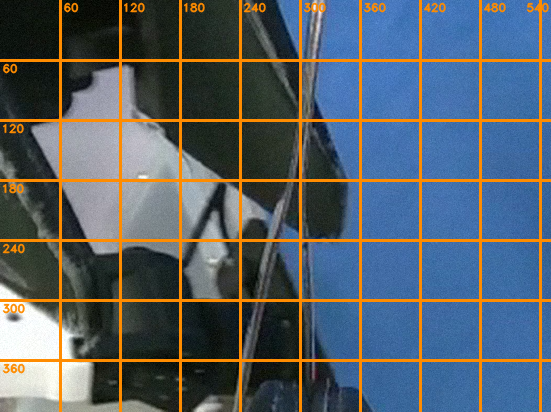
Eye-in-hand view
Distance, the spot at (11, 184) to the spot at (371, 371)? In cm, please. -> 38.2 cm
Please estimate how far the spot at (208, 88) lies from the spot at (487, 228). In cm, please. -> 28.2 cm
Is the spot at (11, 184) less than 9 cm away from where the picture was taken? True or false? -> false
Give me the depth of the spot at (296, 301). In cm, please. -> 53.9 cm
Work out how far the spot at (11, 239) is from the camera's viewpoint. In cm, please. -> 13.1 cm
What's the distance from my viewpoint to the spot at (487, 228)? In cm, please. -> 42.2 cm
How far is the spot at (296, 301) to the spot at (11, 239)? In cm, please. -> 41.5 cm
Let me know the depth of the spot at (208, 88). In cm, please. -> 17.1 cm
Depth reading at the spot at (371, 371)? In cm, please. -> 48.0 cm
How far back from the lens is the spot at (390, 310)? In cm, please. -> 47.4 cm
